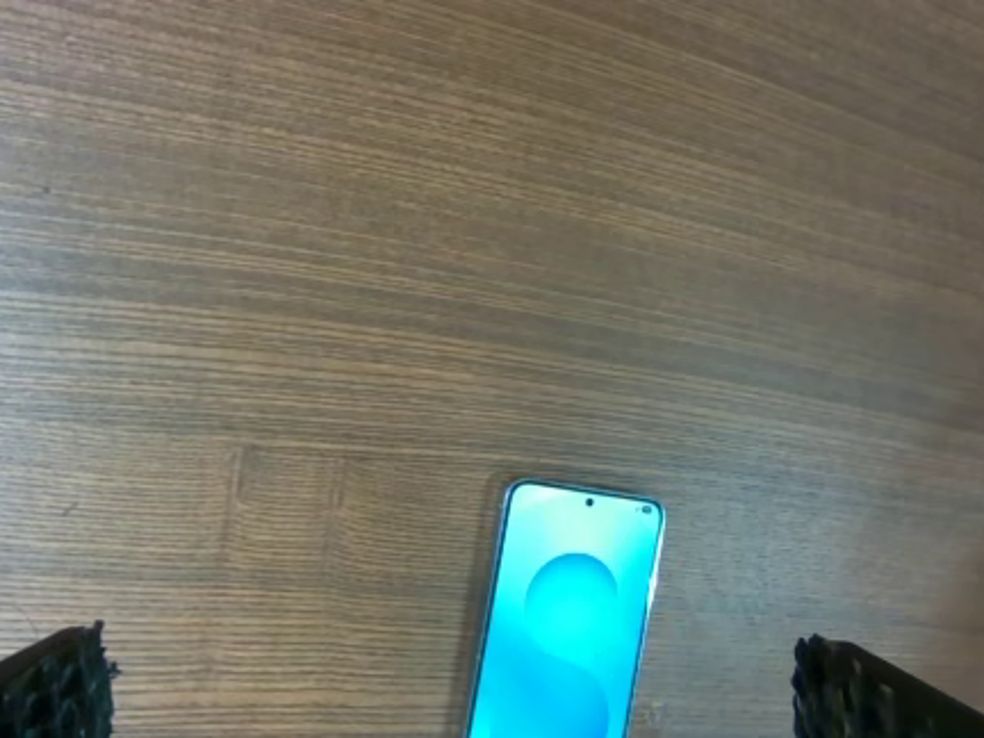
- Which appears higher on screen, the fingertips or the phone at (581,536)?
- the phone at (581,536)
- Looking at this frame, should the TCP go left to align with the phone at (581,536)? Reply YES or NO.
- NO
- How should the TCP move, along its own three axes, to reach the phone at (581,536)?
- right: 46 mm, down: 102 mm, forward: 173 mm
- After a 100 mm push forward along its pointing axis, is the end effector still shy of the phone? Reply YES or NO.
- YES
